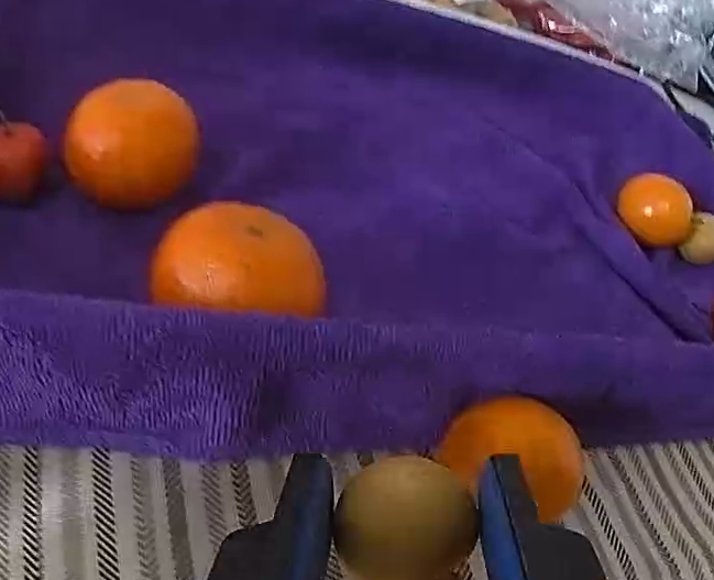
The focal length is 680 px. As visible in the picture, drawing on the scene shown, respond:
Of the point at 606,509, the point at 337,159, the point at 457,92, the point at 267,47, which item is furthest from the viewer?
the point at 457,92

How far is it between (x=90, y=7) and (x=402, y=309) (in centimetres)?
17.4

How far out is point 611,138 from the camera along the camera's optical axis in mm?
331

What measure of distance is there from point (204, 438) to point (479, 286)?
4.25 inches

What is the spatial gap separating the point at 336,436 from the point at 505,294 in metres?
0.089

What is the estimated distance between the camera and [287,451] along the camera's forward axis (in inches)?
6.01

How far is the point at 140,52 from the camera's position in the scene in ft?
0.803

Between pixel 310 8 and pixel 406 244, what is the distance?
0.134 metres

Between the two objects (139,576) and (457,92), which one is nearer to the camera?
(139,576)

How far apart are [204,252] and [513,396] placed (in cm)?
7.8

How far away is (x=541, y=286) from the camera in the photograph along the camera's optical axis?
8.90 inches

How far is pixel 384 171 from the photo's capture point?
0.242m

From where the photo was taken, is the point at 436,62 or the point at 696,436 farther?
the point at 436,62

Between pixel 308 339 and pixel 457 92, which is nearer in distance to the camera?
pixel 308 339

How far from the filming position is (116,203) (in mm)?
182

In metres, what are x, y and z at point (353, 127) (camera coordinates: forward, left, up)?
(0.258, 0.002, 0.063)

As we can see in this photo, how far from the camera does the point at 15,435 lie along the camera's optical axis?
13.1 centimetres

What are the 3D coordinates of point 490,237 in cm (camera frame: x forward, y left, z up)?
(23.4, -4.7, 1.9)

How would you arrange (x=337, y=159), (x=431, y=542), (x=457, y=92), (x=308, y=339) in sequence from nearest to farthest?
(x=431, y=542)
(x=308, y=339)
(x=337, y=159)
(x=457, y=92)

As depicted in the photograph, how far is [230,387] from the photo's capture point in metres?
0.135

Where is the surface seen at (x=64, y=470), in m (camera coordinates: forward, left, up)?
(0.134, 0.064, -0.039)

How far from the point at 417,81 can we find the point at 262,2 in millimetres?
81

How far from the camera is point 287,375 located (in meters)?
0.137
